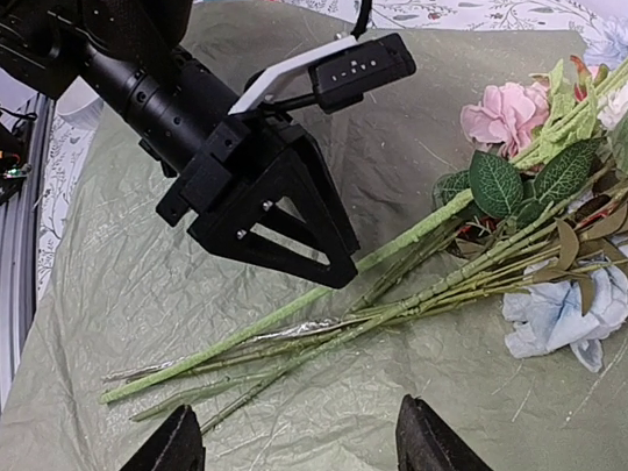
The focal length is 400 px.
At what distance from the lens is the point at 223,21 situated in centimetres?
35.6

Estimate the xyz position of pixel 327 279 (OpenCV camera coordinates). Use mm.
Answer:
(7, 23, 210)

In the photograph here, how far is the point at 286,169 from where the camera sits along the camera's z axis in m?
0.179

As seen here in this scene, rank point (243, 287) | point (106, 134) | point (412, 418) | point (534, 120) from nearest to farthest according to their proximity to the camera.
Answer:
point (412, 418), point (534, 120), point (243, 287), point (106, 134)

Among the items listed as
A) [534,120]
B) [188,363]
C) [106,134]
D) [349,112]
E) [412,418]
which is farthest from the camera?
[106,134]

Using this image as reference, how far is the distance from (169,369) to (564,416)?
251mm

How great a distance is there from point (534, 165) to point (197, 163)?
0.191 m

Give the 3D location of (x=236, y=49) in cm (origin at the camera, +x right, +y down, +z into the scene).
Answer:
(-7.4, -18.1, 35.2)

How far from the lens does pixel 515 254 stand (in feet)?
0.672

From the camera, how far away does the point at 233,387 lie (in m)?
0.243

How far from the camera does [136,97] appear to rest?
0.190 meters

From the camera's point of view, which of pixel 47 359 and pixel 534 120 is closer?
pixel 534 120

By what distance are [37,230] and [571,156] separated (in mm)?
518

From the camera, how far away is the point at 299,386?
0.761ft

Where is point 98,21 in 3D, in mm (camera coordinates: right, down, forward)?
(-97, -96, 142)

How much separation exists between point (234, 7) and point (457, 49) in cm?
23.2

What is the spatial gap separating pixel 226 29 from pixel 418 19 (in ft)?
0.712

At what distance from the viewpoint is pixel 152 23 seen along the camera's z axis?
150mm

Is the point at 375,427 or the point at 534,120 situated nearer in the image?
the point at 375,427

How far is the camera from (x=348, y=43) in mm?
177

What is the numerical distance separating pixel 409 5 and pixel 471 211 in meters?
0.327

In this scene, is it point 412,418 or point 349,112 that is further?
point 349,112

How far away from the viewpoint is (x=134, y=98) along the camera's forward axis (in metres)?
0.190
